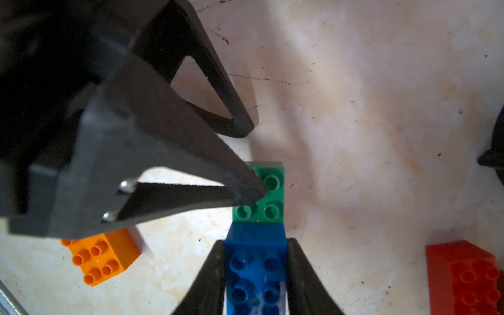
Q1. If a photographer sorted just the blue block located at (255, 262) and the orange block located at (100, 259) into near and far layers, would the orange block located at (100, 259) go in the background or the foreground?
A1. the background

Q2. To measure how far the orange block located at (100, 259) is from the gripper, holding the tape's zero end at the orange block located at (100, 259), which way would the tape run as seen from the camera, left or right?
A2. right

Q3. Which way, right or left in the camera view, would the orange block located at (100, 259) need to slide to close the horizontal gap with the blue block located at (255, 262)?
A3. right

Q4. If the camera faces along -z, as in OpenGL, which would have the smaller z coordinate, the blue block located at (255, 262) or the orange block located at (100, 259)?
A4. the orange block

